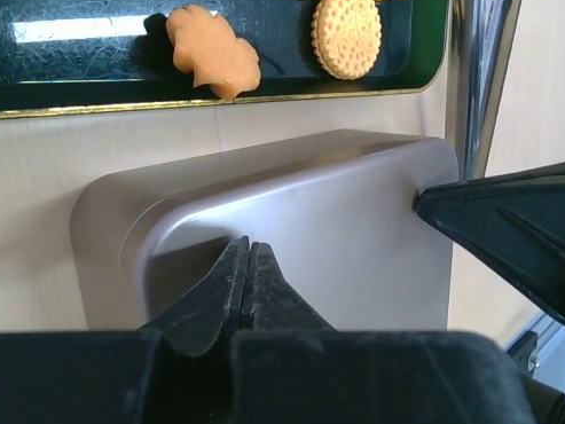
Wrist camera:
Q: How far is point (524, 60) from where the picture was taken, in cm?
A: 41.5 centimetres
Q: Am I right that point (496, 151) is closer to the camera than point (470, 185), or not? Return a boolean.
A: false
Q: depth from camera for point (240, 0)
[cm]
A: 20.3 centimetres
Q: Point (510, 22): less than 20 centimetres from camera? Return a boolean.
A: false
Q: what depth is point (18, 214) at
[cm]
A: 16.4 centimetres
